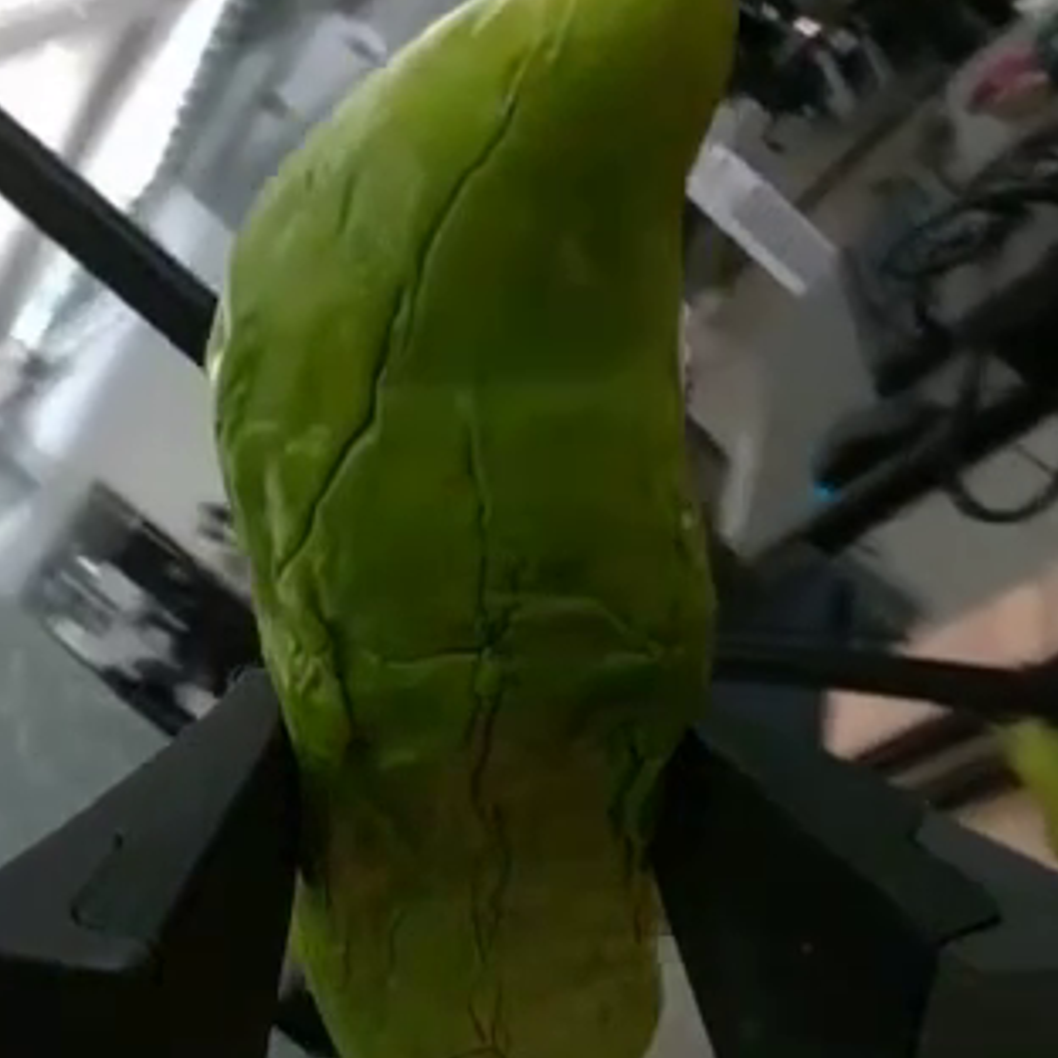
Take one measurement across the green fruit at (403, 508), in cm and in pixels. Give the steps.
Physical span ~ 3.6 cm
Endpoints: (233, 502), (697, 519)
Apparent span = sqrt((697 - 233)**2 + (519 - 502)**2) = 464 px
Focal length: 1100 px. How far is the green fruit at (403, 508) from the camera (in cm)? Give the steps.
Distance from the camera = focal length * physical span / apparent span = 1100 * 3.6 / 464 = 8.5 cm
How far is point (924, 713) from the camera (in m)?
0.766
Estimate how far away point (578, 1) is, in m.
0.073
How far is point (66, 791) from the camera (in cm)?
235.5
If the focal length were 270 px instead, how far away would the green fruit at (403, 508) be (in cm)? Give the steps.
Distance from the camera = focal length * physical span / apparent span = 270 * 3.6 / 464 = 2.1 cm
